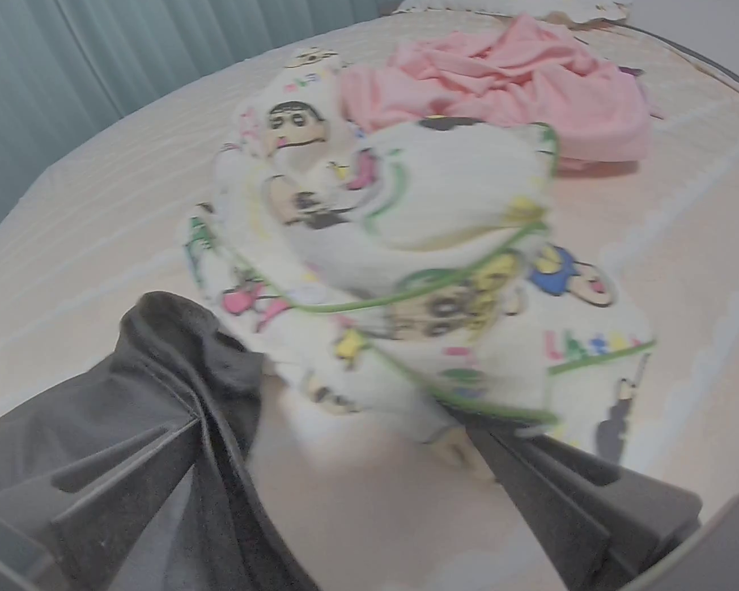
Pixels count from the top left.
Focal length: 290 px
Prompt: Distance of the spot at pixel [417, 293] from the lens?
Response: I'd say 9 centimeters.

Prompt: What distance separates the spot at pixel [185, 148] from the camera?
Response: It's about 32 centimeters away.

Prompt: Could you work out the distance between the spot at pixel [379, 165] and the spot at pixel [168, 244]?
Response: Roughly 20 centimeters in a straight line.

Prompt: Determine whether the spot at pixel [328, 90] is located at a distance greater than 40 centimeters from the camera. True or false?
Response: false

